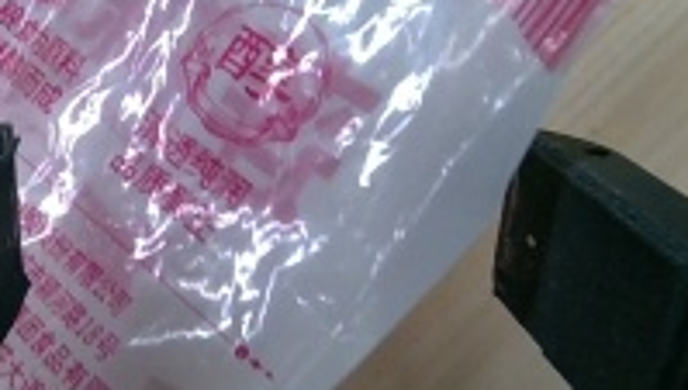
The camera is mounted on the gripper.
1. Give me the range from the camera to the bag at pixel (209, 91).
I'd estimate 0.099 m.
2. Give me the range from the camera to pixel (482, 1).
I'd estimate 0.095 m.
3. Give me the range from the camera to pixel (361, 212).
I'd estimate 0.094 m.
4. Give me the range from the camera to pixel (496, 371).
I'd estimate 0.127 m.
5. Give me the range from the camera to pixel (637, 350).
I'd estimate 0.076 m.
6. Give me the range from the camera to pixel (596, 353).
I'd estimate 0.082 m.
